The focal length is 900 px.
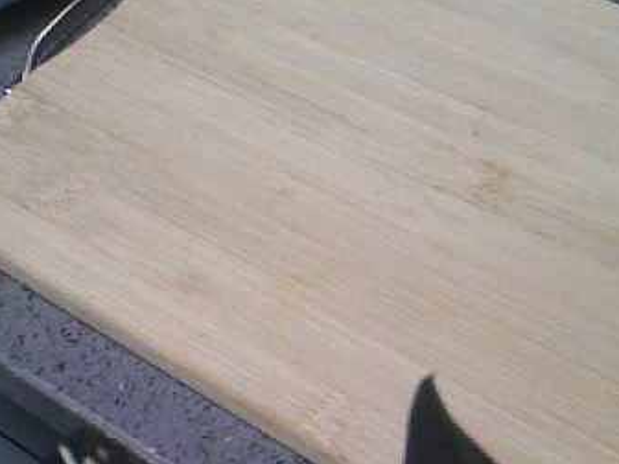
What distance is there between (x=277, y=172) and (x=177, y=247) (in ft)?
0.162

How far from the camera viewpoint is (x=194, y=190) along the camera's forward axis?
33.7cm

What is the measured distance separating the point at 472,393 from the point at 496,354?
0.054 feet

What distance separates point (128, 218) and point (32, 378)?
0.067 m

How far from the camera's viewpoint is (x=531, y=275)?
12.44 inches

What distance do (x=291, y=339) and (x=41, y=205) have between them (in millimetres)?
109

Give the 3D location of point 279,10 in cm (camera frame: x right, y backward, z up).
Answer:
(-1.3, -39.6, 9.7)

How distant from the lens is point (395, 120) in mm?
358

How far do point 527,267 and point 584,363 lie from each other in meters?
0.038

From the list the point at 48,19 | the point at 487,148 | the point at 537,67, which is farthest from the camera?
the point at 48,19

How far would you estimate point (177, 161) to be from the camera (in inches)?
13.58

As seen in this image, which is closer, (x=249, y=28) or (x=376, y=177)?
(x=376, y=177)

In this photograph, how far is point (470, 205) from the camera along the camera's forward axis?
33.4 cm

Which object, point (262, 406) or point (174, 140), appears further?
point (174, 140)

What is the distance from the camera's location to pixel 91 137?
352mm

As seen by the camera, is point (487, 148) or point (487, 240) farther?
point (487, 148)

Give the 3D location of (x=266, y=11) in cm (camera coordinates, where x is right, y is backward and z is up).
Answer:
(-1.9, -39.5, 9.6)

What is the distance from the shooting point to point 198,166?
1.126 feet

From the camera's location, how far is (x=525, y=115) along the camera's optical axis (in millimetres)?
360

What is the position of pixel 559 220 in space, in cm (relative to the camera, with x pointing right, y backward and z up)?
(8.8, -33.0, 0.4)

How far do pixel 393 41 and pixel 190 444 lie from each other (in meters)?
0.189

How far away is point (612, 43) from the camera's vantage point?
1.255 ft

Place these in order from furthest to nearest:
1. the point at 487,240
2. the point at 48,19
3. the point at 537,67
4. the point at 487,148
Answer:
the point at 48,19, the point at 537,67, the point at 487,148, the point at 487,240
